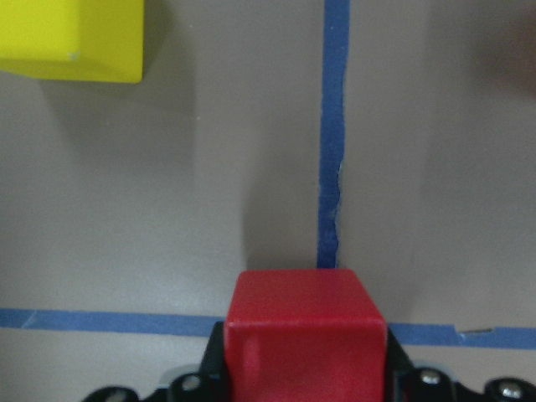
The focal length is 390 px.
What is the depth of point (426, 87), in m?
0.15
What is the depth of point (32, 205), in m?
0.17
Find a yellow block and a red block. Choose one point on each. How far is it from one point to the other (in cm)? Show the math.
Yellow block: at (53, 39), depth ~ 11.4 cm
Red block: at (306, 332), depth ~ 12.1 cm
Offset across the image ~ 11.6 cm
Depth offset = 12.1 - 11.4 = 0.7 cm
Total distance = sqrt(offset across the image**2 + depth offset**2) = sqrt(11.6**2 + 0.7**2) = 11.6 cm
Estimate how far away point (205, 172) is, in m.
0.17
